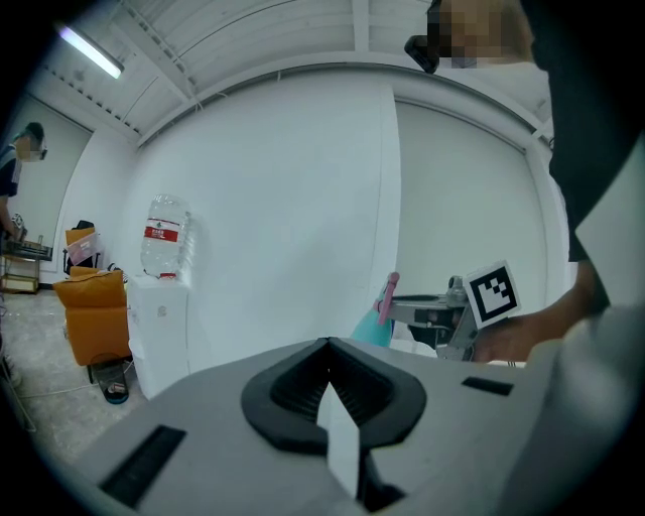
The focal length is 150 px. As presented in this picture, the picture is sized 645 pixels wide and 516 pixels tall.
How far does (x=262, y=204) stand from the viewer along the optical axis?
2.262ft

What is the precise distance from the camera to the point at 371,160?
63.5 centimetres

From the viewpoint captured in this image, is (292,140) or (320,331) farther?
(292,140)

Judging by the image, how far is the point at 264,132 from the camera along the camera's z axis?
0.768 meters

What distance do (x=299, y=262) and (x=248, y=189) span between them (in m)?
0.494

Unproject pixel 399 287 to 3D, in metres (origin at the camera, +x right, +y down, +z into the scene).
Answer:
(0.373, 0.147, 0.706)

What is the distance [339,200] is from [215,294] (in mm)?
764

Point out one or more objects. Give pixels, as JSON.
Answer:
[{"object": "bottle", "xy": [369, 324]}]

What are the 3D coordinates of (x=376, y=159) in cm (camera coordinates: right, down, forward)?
(24.7, -47.3, 63.2)

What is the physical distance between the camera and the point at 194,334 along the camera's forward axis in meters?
0.664

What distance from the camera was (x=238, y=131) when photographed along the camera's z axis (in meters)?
0.818

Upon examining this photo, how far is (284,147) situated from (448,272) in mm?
1122

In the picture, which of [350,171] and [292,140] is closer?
[350,171]

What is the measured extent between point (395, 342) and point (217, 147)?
1.609 metres

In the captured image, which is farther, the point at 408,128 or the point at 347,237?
the point at 408,128

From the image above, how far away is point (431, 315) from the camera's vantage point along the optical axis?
175 millimetres

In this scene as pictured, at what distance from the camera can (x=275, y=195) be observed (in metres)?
0.685

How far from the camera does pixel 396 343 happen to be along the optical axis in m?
0.538
